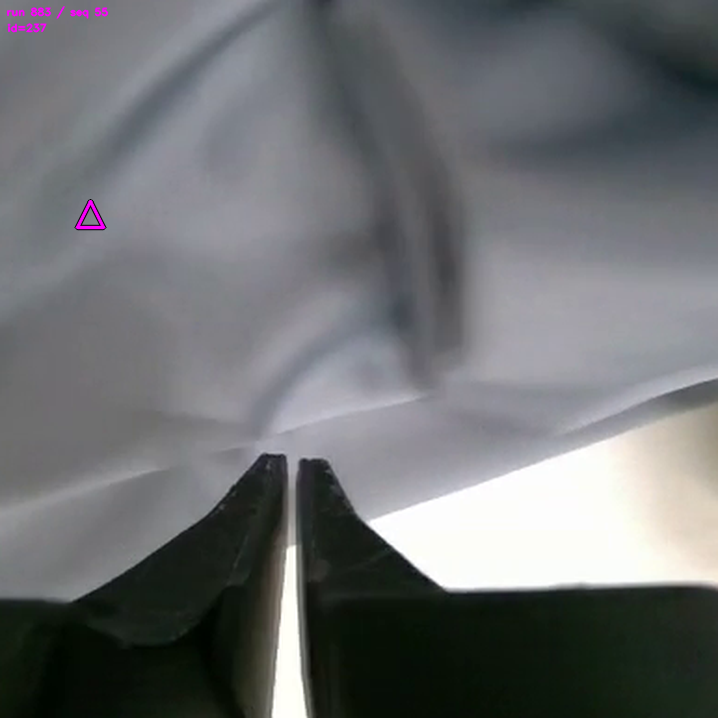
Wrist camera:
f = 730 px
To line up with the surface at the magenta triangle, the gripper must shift left.
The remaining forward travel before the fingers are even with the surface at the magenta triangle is 5 centimeters.
